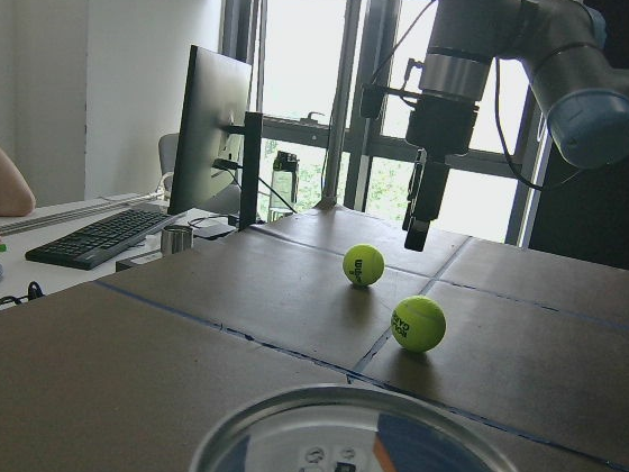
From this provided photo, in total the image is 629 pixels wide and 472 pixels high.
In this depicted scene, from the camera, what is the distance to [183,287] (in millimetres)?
755

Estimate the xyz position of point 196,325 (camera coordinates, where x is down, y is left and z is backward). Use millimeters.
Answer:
(110, 146, -645)

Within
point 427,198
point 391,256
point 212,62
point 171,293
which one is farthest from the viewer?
point 212,62

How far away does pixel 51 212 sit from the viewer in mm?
1396

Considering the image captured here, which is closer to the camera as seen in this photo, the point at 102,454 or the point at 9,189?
the point at 102,454

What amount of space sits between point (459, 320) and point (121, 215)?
3.215ft

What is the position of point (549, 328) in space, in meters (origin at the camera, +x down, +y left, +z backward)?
(0.137, -0.347, -0.769)

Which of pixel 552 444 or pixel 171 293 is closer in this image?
pixel 552 444

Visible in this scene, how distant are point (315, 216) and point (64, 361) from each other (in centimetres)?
82.3

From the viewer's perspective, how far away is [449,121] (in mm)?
567

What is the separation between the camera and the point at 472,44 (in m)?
0.554

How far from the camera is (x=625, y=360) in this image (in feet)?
2.267

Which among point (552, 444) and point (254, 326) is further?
point (254, 326)

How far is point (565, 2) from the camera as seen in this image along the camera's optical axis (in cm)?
56.5

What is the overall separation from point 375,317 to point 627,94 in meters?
0.405

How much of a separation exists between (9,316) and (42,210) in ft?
2.955

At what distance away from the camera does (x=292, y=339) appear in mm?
636

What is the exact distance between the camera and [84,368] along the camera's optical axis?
52.2 cm

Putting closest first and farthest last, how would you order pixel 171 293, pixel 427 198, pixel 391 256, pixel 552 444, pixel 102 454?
1. pixel 102 454
2. pixel 552 444
3. pixel 427 198
4. pixel 171 293
5. pixel 391 256

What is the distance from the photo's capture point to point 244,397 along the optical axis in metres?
0.507

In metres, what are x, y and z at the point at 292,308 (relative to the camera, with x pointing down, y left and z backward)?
(0.101, 0.031, -0.730)

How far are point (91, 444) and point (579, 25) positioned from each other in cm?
62.0

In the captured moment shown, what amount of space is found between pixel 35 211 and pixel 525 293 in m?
1.214
